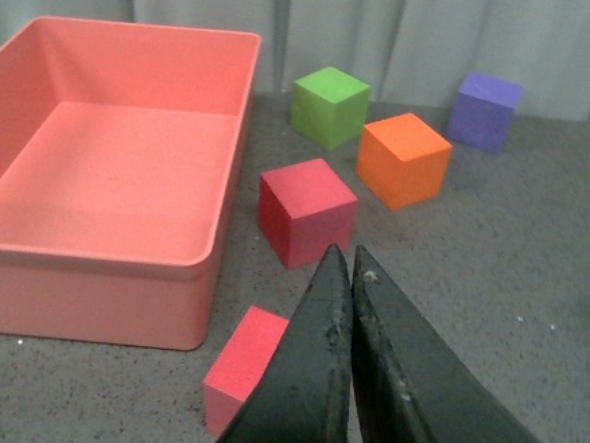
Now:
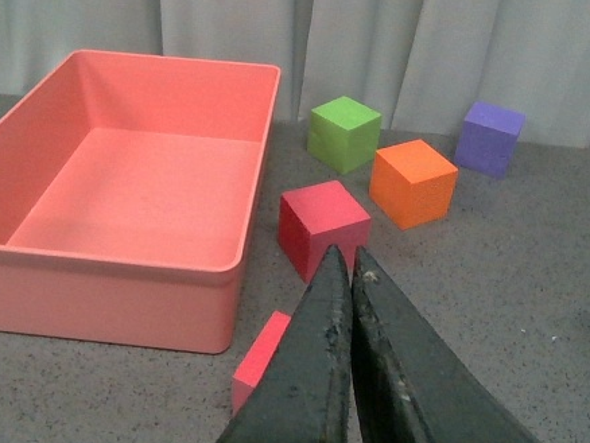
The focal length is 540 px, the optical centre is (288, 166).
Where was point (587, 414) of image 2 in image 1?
[589, 410]
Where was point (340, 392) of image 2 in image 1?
on the gripper
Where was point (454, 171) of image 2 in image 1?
[447, 148]
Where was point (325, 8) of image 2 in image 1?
out of view
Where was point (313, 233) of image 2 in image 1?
[295, 217]
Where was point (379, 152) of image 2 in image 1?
[367, 127]
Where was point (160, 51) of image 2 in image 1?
[132, 17]
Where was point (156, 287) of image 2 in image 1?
[118, 282]
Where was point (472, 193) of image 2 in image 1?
[465, 170]
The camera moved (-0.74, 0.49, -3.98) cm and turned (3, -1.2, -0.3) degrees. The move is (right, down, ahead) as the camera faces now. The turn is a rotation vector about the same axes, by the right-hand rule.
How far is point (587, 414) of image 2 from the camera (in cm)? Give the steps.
Match in image 1: (589, 410)
Lens distortion: small
With the camera's turn undone = (589, 410) rotated by (-3, 1.2, 0.3) degrees = (611, 450)
Disparity in y = 450 - 414 = 36 px
Pixels from centre = 450 - 166 = 284 px
Depth = (focal length * move down - pixels from centre * move ahead) / disparity = (540 * 0.49 - 284 * (-3.98)) / 36 = (264.6 - (-1130.32)) / 36 = 1394.92 / 36 = 38.7 cm
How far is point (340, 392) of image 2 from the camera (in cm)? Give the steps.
Match in image 1: it moves with the camera, so can't triangulate
Depth by eye ~ 6.5 cm
